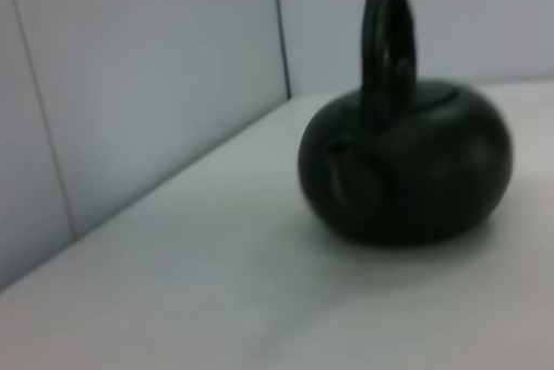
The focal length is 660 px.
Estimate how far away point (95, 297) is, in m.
0.43
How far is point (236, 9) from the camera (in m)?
0.74
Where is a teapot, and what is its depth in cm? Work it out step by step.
Position in the image: (405, 175)
Edges: (305, 196), (454, 84)
Apparent size = sqrt((454 - 305)**2 + (196 - 84)**2) = 186 px
Real size ~ 11.5 cm
Depth = focal length * real size / apparent size = 660 * 11.5 / 186 = 40.8 cm
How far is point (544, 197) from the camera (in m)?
0.45
